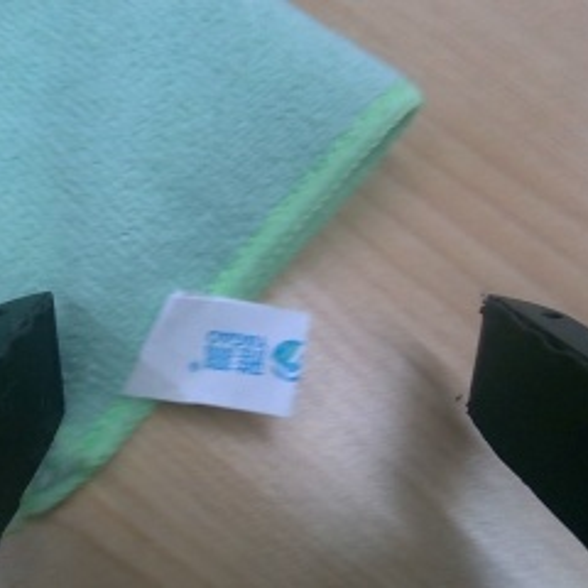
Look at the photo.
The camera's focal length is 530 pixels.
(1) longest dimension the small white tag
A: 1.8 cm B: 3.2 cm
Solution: B
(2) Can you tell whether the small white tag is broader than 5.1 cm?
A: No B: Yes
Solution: A
